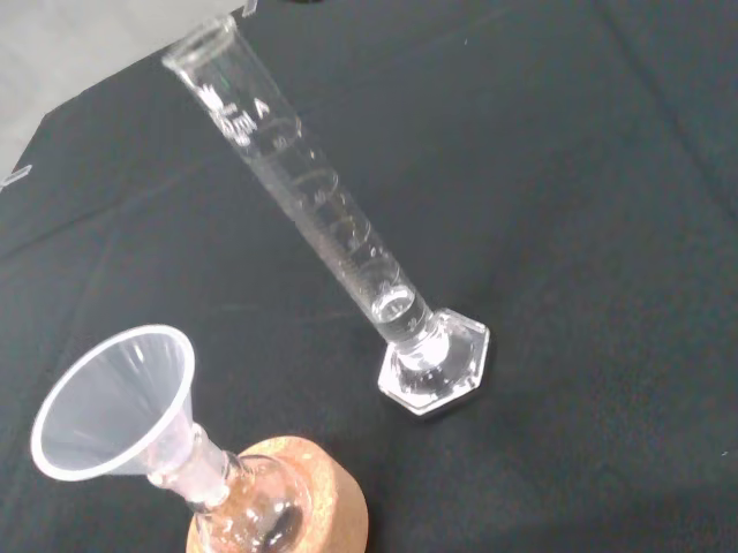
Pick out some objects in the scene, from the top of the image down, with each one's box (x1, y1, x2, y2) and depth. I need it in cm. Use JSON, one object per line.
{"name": "glass graduated cylinder", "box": [164, 17, 489, 415], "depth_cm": 34.1}
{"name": "clear plastic funnel", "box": [31, 325, 195, 482], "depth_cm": 26.9}

